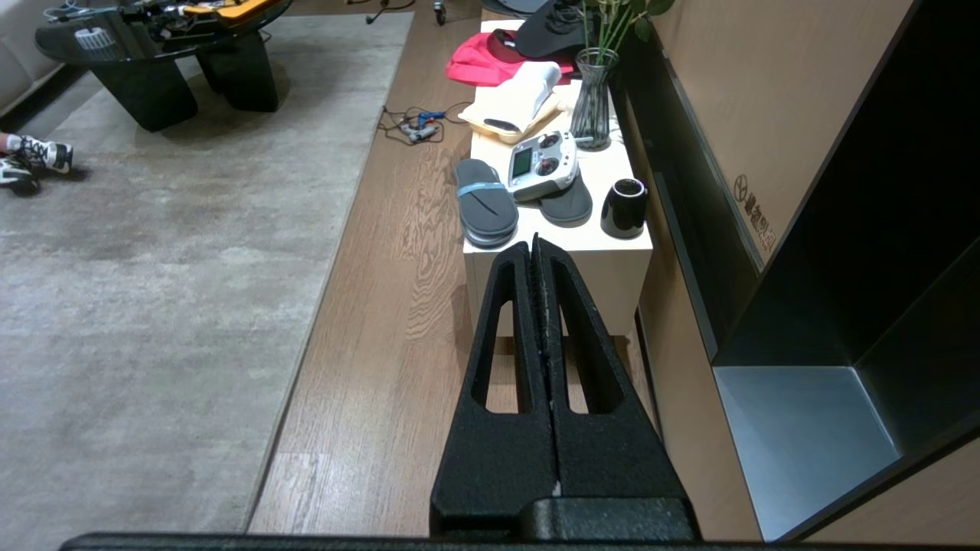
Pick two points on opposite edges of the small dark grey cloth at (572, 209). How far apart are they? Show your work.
Actual size ≈ 8.3 cm
Opposite edges: (559, 190), (581, 222)
Size in the image = √((581 − 559)² + (222 − 190)²) = 39 px
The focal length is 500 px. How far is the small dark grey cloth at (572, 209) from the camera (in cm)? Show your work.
Distance from the camera = focal length × actual size ÷ size in the image = 500 × 8.3 ÷ 39 = 106.4 cm
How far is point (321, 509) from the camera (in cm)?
105.1
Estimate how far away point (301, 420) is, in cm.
119.0
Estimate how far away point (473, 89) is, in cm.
221.9
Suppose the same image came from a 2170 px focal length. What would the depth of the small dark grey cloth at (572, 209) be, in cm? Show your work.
Distance from the camera = focal length × actual size ÷ size in the image = 2170 × 8.3 ÷ 39 = 461.8 cm
